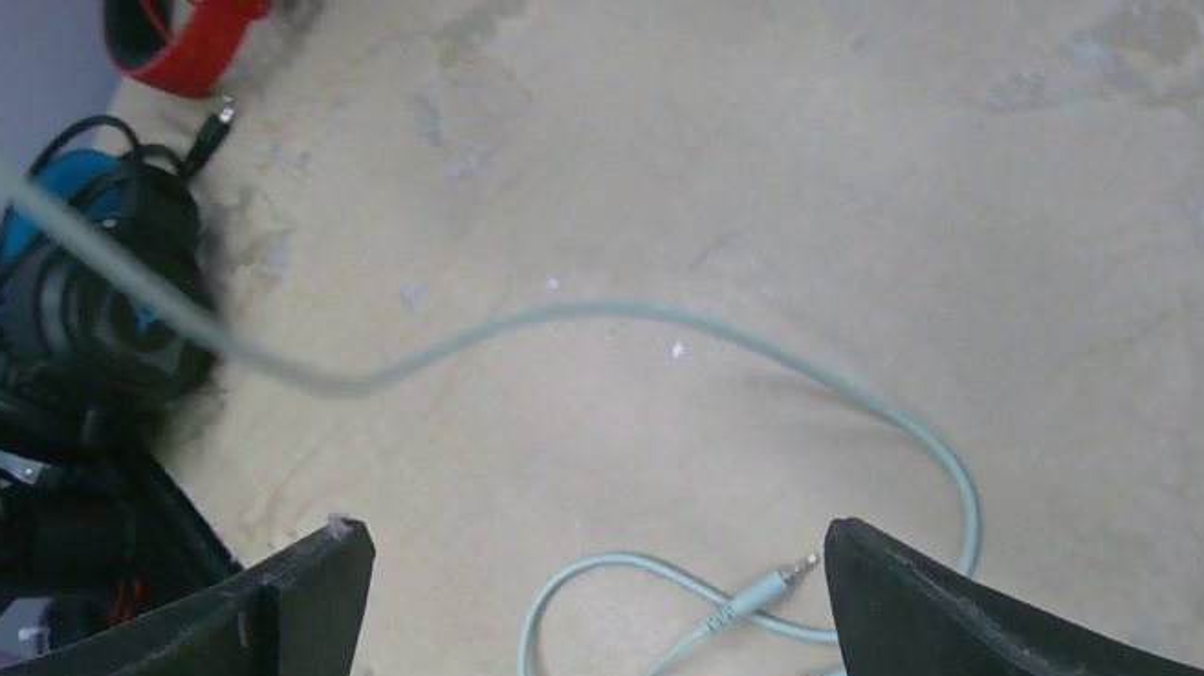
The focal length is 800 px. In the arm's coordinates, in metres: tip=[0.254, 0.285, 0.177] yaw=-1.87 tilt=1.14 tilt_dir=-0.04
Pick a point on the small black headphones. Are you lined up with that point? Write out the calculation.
Small black headphones: at (57, 358)
Going straight down, the gripper lands at: (823, 562)
Error right in the image ≈ -0.350 m
Error up in the image ≈ 0.107 m
Image right, in the arm's axes = (cos(yaw), sin(yaw)) = (cos(-1.87), sin(-1.87)) = (-0.295, -0.956)
Image up, in the arm's axes = (-sin(yaw), cos(yaw)) = (0.956, -0.295)
Move = error right × image right + error up × image up = -0.350 × (-0.295, -0.956) + 0.107 × (0.956, -0.295) = (0.206, 0.303) m
New position = tip + move = (0.254, 0.285) + (0.206, 0.303) = (0.460, 0.588) m
Distance to move = √(0.206² + 0.303²) = 0.366 m
Lined up (within 0.02 m)? 0.366 ≥ 0.02, so no
